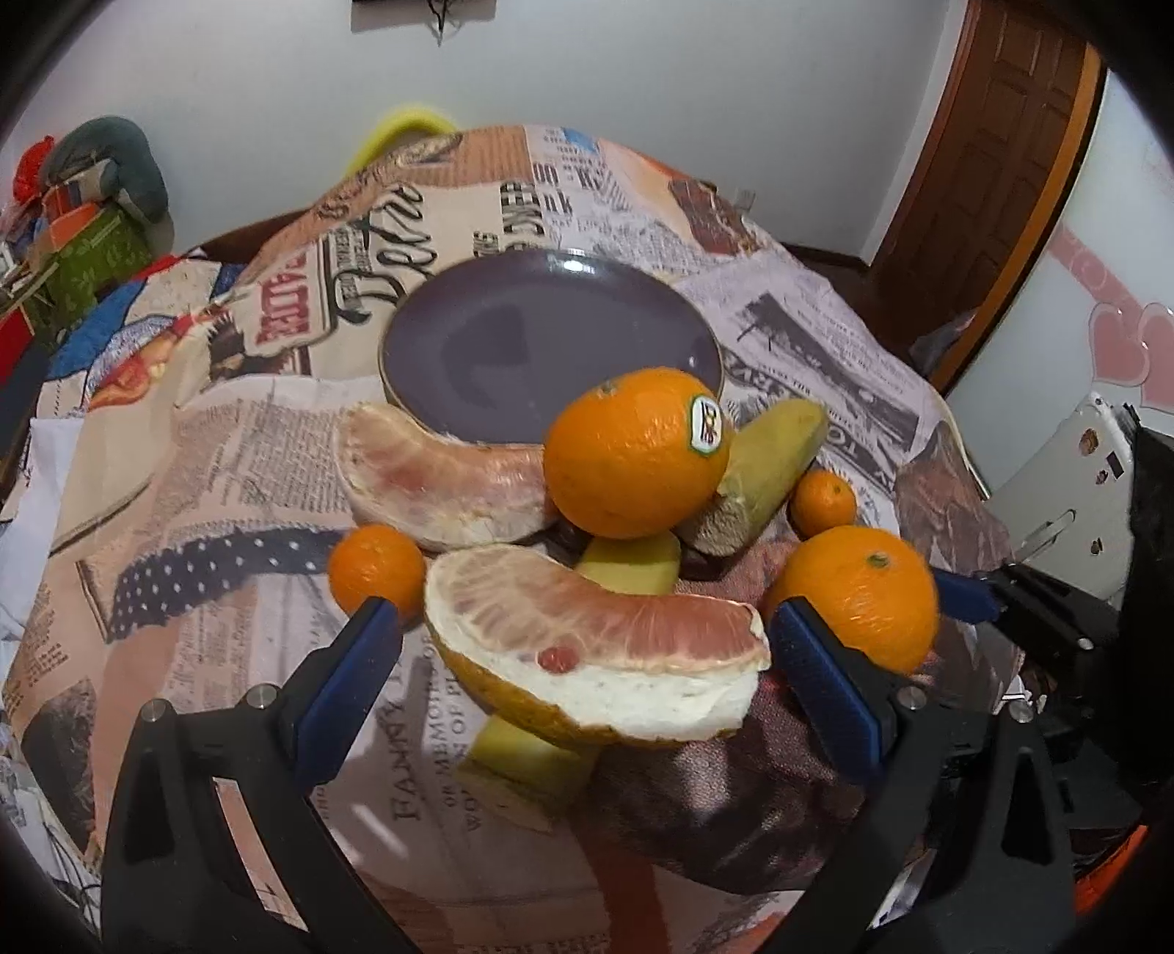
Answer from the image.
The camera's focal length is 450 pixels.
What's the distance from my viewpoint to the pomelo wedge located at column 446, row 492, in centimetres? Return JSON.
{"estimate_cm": 16.8}
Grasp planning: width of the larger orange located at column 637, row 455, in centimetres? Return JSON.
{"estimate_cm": 5.8}
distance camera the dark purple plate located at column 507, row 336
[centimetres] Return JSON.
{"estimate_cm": 25.8}
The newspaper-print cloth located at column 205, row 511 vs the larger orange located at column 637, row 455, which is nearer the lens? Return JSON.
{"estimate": "larger orange"}
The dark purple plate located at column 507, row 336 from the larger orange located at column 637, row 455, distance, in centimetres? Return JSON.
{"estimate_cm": 16.7}
